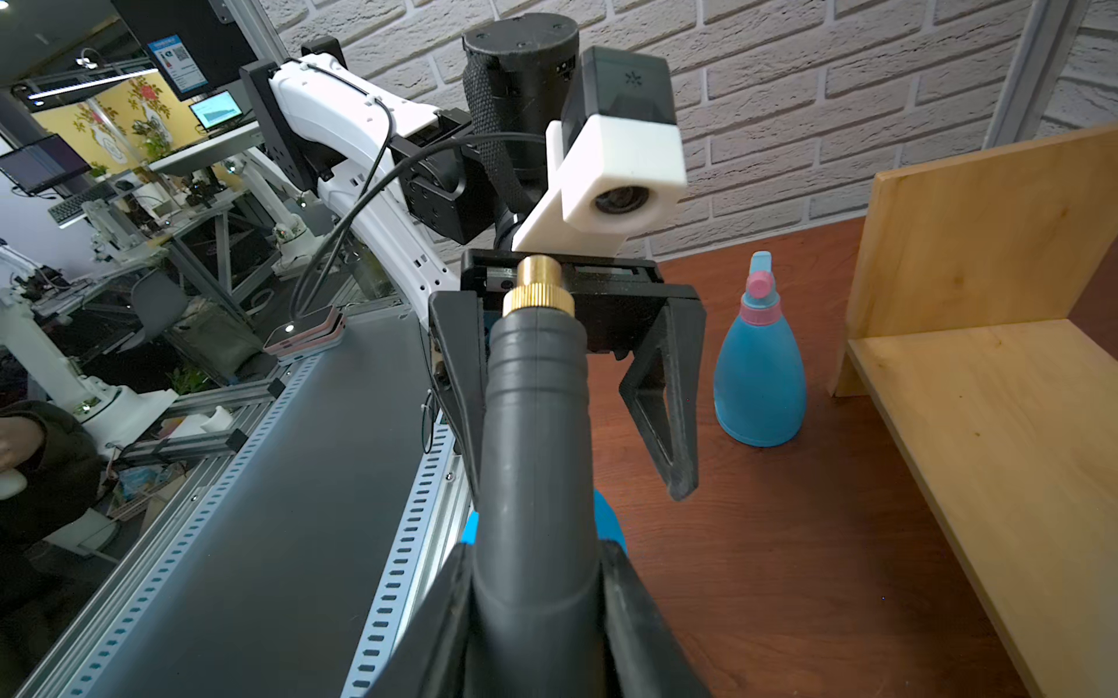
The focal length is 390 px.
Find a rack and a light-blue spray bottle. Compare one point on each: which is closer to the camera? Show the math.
Rack: at (999, 423), depth ≈ 28.4 cm
Light-blue spray bottle: at (759, 386), depth ≈ 36.1 cm
Comparison: 28.4 < 36.1
Closer to the camera: rack
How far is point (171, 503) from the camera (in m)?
0.65
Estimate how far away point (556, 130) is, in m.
0.16
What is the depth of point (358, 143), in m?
0.32
